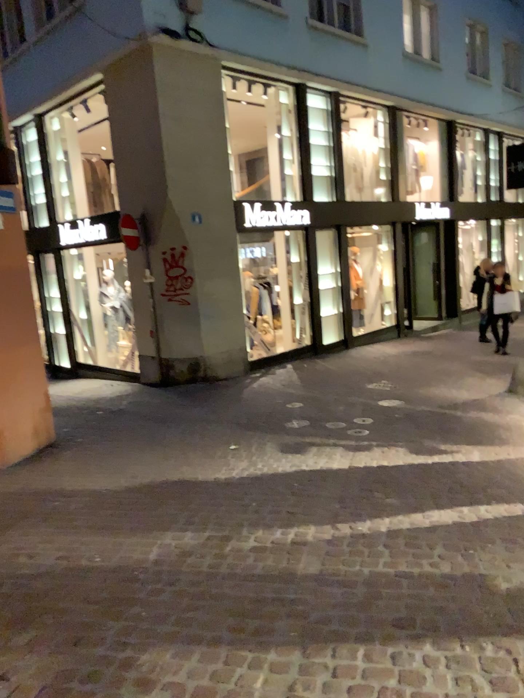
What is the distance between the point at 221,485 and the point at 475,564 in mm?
1989

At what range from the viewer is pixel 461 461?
4469 mm

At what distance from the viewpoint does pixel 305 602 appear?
2.65 meters

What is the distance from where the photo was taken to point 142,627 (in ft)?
8.33

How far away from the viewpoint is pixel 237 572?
2971mm

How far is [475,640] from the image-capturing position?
227 cm

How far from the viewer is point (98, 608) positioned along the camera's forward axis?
2.71 meters

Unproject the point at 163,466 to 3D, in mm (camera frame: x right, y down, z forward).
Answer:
(-807, 1040, 4801)

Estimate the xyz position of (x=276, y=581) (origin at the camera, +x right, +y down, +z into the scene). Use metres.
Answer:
(0.07, 1.19, 2.86)

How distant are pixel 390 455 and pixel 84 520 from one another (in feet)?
7.95

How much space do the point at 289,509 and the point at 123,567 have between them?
3.75 ft

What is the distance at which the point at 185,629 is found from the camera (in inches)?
98.4

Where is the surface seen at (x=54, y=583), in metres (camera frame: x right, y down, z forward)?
(-1.06, 1.25, 2.97)

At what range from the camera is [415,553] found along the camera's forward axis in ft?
9.91

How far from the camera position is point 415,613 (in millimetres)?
2492
